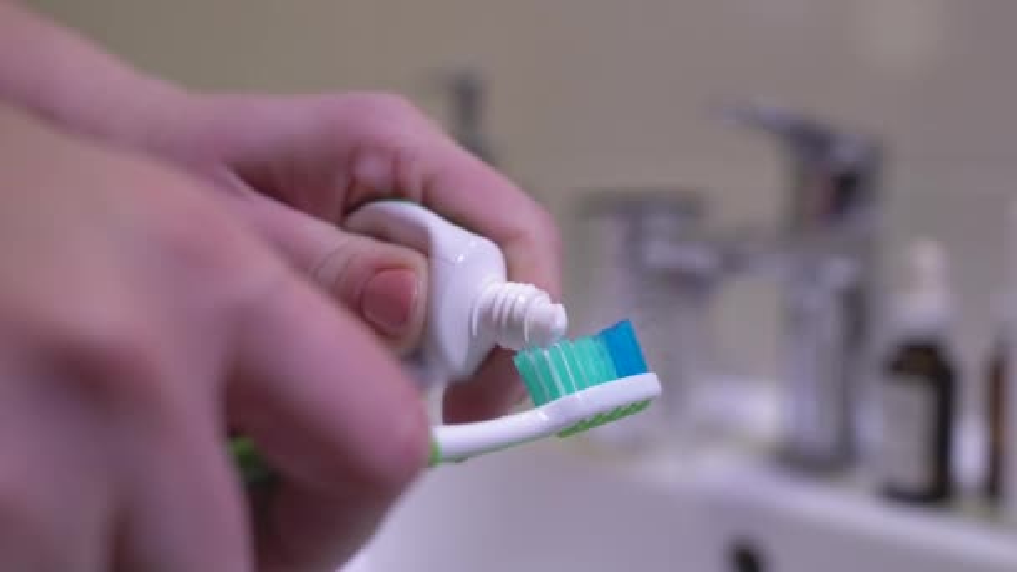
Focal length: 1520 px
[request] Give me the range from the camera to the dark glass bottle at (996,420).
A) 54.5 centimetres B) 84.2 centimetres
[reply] A
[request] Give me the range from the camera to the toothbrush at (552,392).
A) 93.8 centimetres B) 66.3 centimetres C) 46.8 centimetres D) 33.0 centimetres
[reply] D
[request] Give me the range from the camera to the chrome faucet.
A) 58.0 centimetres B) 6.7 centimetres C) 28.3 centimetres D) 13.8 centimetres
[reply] A
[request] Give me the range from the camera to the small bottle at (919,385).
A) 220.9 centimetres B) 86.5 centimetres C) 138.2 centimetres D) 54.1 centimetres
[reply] D
